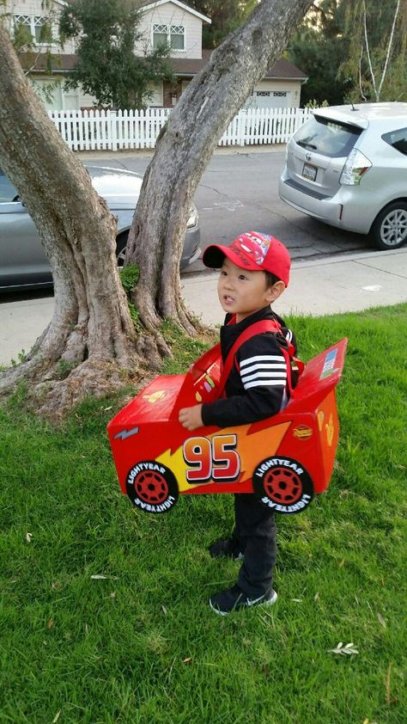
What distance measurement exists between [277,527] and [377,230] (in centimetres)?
617

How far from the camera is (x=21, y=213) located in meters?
6.34

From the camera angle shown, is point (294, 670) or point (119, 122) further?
point (119, 122)

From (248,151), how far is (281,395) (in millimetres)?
18720

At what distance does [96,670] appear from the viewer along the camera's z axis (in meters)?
2.21

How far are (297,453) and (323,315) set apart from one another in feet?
12.1

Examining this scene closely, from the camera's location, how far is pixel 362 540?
112 inches

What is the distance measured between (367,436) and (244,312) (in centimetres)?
170

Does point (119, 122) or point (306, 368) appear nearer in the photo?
point (306, 368)

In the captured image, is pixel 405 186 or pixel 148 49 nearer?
pixel 405 186

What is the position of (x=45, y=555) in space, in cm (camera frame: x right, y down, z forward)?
(-69, 84, 273)

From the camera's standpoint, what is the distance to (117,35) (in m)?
22.3

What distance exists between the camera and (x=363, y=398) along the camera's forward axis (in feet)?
13.0

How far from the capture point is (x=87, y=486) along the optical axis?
314cm

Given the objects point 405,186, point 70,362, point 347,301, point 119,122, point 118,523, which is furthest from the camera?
point 119,122

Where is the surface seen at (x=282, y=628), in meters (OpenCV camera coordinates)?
(0.30, 1.02, 2.38)

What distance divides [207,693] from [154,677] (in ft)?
0.64

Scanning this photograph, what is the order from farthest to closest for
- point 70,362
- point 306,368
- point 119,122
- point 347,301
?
point 119,122 → point 347,301 → point 70,362 → point 306,368

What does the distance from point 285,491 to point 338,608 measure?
2.01 feet

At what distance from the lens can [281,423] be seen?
216cm

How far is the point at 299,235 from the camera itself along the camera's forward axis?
9.20 metres

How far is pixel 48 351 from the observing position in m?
3.97

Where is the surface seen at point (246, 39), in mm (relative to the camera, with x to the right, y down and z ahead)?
(284, -2110, 4086)
